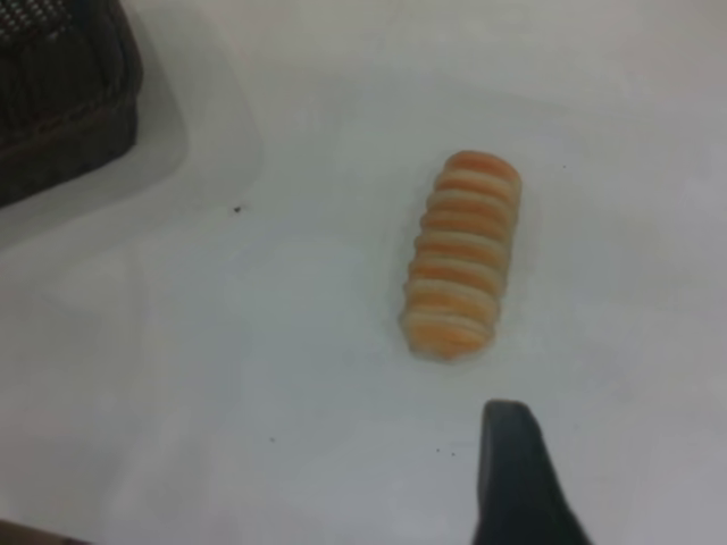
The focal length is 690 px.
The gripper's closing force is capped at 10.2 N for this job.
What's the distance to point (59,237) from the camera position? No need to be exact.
about 21 inches

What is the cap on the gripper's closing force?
The closing force is capped at 10.2 N.

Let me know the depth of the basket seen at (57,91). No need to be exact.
about 22 inches

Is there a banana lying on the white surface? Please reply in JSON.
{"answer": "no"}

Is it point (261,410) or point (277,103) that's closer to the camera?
point (261,410)

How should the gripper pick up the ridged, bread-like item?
Grip it gently across its narrow sides so it doesn't get squashed or torn.

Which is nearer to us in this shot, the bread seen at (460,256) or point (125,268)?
the bread seen at (460,256)

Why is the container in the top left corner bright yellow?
It's dark, not yellow.

